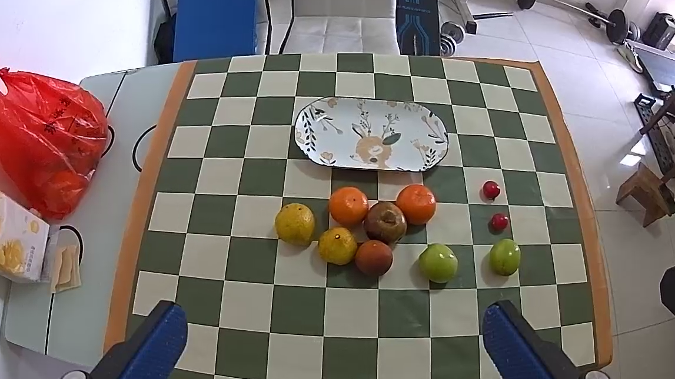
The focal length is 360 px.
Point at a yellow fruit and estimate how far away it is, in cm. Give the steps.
Location: (295, 224)
Edge pixels: (274, 220), (314, 227)
Span in the image = √((314 - 274)² + (227 - 220)²) = 41 px
Physical span ≈ 6.0 cm
Depth = focal length × physical span / span in the image = 360 × 6.0 / 41 = 52.7 cm
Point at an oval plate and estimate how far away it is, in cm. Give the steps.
Location: (363, 134)
Edge pixels: (295, 128), (447, 139)
Span in the image = √((447 - 295)² + (139 - 128)²) = 152 px
Physical span ≈ 27.7 cm
Depth = focal length × physical span / span in the image = 360 × 27.7 / 152 = 65.6 cm
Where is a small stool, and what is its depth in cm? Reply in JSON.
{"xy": [638, 181], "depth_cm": 123.7}
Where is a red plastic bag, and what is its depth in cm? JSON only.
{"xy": [46, 128], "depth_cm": 48.9}
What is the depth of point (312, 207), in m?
0.592
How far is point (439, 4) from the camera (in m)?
2.055
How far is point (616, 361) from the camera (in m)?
1.058
